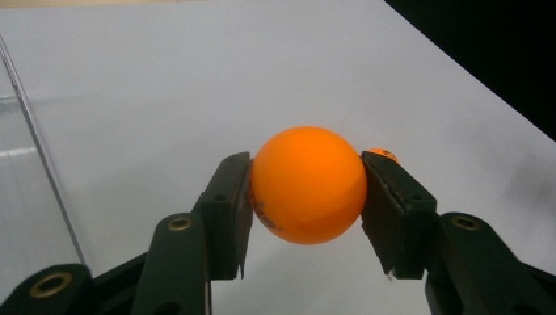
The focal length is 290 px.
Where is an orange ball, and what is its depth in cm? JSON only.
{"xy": [307, 171], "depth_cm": 7.2}
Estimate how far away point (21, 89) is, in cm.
20.7
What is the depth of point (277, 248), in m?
0.202
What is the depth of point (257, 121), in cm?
26.5
